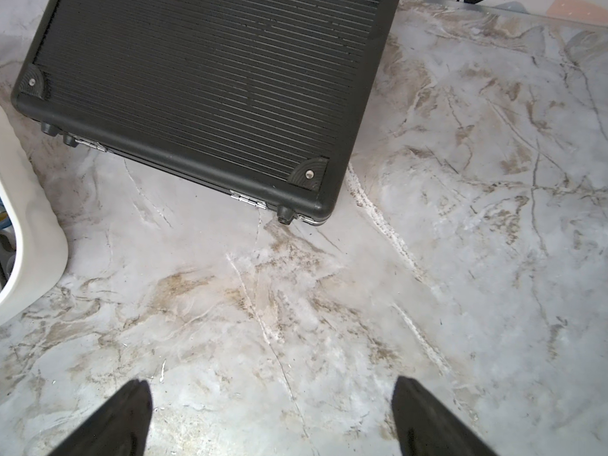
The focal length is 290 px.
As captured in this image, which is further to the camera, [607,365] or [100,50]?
[607,365]

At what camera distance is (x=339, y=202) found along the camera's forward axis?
0.283m

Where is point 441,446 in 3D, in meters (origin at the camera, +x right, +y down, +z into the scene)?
(0.032, 0.049, 0.074)

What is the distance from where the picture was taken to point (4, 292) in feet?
0.668

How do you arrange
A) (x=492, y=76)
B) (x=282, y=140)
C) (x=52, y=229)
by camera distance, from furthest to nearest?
1. (x=492, y=76)
2. (x=52, y=229)
3. (x=282, y=140)

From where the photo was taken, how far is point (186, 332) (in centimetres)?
26.8

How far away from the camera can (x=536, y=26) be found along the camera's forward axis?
304 millimetres

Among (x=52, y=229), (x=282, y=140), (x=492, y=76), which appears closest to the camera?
(x=282, y=140)

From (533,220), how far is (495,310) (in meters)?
0.082

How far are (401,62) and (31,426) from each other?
0.489 meters

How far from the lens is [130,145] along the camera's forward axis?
0.749ft

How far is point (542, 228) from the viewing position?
282 mm

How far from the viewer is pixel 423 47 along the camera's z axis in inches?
11.84

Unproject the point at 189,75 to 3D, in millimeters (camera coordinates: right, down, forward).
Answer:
(-95, -117, 231)

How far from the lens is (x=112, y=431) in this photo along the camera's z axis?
6.9 centimetres

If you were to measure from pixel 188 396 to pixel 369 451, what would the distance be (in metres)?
0.166

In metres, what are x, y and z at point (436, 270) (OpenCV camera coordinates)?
(0.117, 0.035, 0.277)

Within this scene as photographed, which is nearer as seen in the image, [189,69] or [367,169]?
[189,69]

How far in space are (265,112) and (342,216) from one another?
0.372ft

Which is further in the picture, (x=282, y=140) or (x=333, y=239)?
(x=333, y=239)

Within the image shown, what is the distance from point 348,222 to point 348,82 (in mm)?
113

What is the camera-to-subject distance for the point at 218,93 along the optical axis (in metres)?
0.230

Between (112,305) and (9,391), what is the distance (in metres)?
0.129
